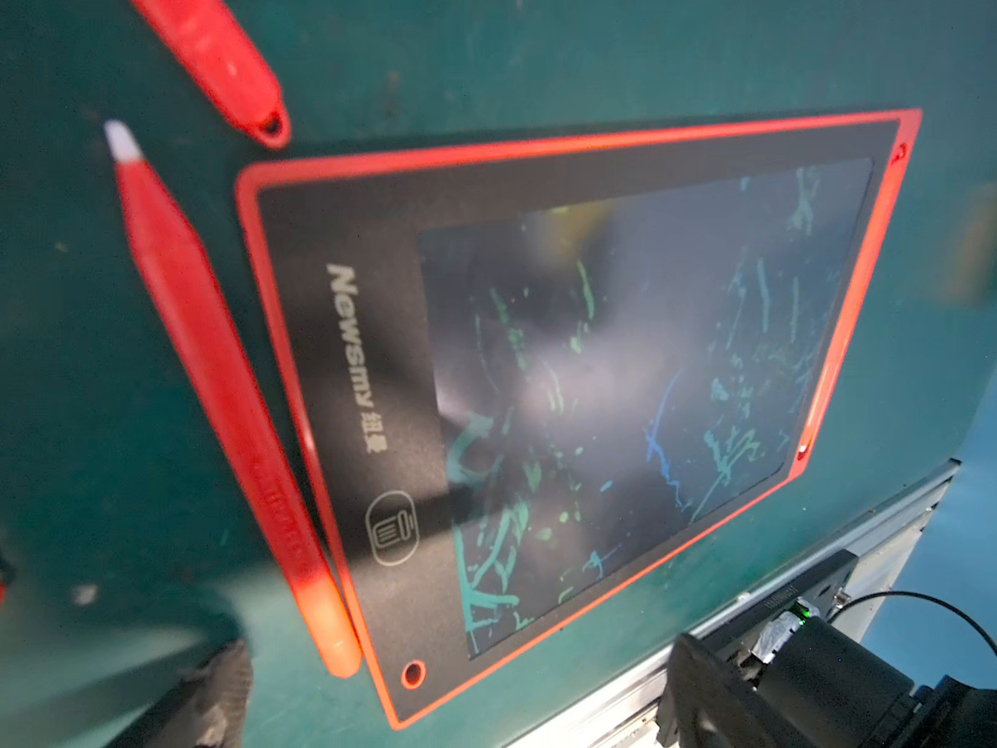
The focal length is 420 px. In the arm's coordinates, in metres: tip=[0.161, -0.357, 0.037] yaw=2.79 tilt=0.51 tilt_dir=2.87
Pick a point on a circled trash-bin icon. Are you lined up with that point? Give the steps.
Circled trash-bin icon: pixel (392, 528)
Where the gripper would land: (422, 581)
Offset right in the picture ≈ -0.006 m
Offset up in the picture ≈ 0.019 m
Picture right, in the arm's axes = (cos(yaw), sin(yaw)) = (cos(2.79), sin(2.79)) = (-0.939, 0.344)
Picture up, in the arm's axes = (-sin(yaw), cos(yaw)) = (-0.344, -0.939)
Move = offset right × picture right + offset up × picture up = -0.006 × (-0.939, 0.344) + 0.019 × (-0.344, -0.939) = (-0.001, -0.020) m
Target = tip + move = (0.161, -0.357) + (-0.001, -0.020) = (0.160, -0.377) m
Distance to move = √((-0.001)² + (-0.020)²) = 0.02002 m
Lined up (within 0.02 m)? 0.02002 ≥ 0.02, so no
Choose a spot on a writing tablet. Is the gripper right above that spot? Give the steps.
Writing tablet: pixel (581, 402)
Where the gripper would land: (422, 581)
Offset right in the picture ≈ 0.051 m
Offset up in the picture ≈ 0.038 m
Picture right, in the arm's axes = (cos(yaw), sin(yaw)) = (cos(2.79), sin(2.79)) = (-0.939, 0.344)
Picture up, in the arm's axes = (-sin(yaw), cos(yaw)) = (-0.344, -0.939)
Move = offset right × picture right + offset up × picture up = 0.051 × (-0.939, 0.344) + 0.038 × (-0.344, -0.939) = (-0.061, -0.018) m
Target = tip + move = (0.161, -0.357) + (-0.061, -0.018) = (0.100, -0.375) m
Distance to move = √((-0.061)² + (-0.018)²) = 0.064 m
Lined up (within 0.02 m)? 0.064 ≥ 0.02, so no
